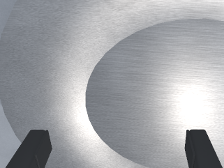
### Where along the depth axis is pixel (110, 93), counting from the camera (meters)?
0.165 m

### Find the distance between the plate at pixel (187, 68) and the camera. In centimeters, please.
14.4 cm

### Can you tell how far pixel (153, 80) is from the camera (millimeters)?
154 mm

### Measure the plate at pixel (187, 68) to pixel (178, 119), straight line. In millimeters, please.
43 mm

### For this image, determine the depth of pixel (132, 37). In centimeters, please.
13.8 cm

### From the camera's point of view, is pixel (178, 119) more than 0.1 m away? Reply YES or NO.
YES

